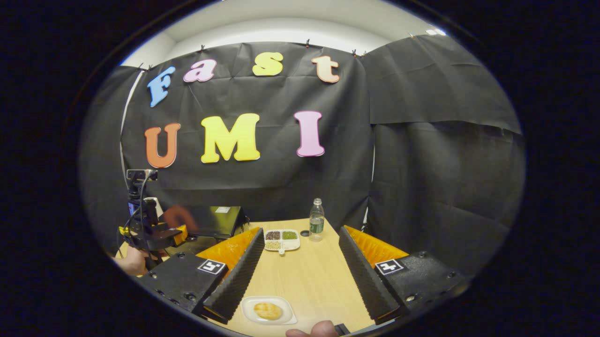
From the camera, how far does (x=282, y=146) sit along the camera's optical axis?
84.3cm

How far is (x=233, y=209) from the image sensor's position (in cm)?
52.9

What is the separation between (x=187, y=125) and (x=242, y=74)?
0.492 meters

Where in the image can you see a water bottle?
(317, 224)

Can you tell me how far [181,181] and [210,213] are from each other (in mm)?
461

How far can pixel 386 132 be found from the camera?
80.6 cm

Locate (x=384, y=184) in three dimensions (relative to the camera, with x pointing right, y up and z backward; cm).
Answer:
(53.0, -8.9, -84.8)

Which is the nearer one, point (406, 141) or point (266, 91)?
point (406, 141)

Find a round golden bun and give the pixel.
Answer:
(267,310)

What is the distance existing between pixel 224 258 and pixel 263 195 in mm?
784

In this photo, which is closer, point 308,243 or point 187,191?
point 308,243

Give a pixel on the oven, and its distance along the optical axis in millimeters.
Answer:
(213, 220), 434 millimeters

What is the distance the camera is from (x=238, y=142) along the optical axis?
78.8cm

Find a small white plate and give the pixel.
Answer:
[286, 318]

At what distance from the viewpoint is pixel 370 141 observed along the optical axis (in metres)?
0.928

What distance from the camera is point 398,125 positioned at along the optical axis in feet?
2.329

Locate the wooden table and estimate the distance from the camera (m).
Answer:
[309, 276], 0.382 m

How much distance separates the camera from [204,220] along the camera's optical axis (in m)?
0.420

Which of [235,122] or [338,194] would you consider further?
[338,194]

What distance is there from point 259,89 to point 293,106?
0.824 feet

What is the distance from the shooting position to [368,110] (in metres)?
0.892

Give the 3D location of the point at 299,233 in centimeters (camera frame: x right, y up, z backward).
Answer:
(-0.5, -32.1, -63.5)
